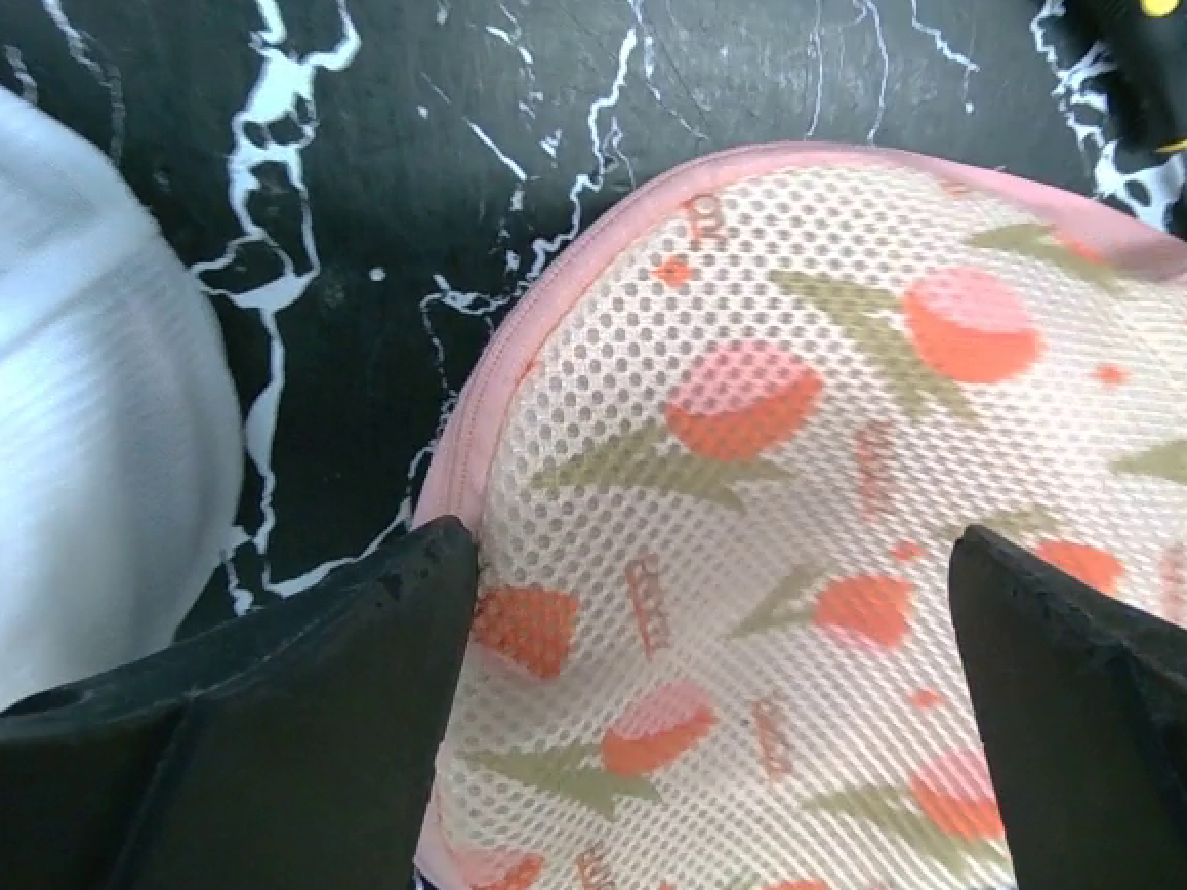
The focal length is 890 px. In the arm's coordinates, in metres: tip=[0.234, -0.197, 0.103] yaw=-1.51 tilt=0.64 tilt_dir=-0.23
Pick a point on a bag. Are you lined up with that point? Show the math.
Bag: pixel (864, 347)
Going straight down, the gripper lands at: (693, 510)
Error right in the picture ~ 0.033 m
Error up in the picture ~ 0.029 m
Picture right, in the arm's axes = (cos(yaw), sin(yaw)) = (cos(-1.51), sin(-1.51)) = (0.061, -0.998)
Picture up, in the arm's axes = (-sin(yaw), cos(yaw)) = (0.998, 0.061)
Move = error right * picture right + error up * picture up = 0.033 * (0.061, -0.998) + 0.029 * (0.998, 0.061) = (0.031, -0.031) m
Target = tip + move = (0.234, -0.197) + (0.031, -0.031) = (0.265, -0.228) m
Distance to move = sqrt(0.031**2 + (-0.031)**2) = 0.044 m
Lined up (within 0.02 m)? 0.044 >= 0.02, so no
